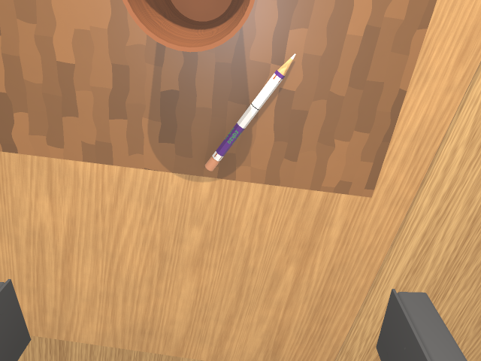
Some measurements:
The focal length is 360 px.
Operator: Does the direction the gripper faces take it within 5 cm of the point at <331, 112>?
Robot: No.
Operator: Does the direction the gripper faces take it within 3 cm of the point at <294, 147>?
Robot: No.
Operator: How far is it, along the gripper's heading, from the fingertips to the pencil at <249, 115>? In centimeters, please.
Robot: Approx. 27.0 cm.
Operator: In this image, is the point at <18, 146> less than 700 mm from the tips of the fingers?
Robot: Yes.
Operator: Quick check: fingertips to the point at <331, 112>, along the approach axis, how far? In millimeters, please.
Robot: Approx. 280 mm.
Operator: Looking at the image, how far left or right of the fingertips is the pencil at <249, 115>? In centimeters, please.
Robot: Right 1.3 cm.
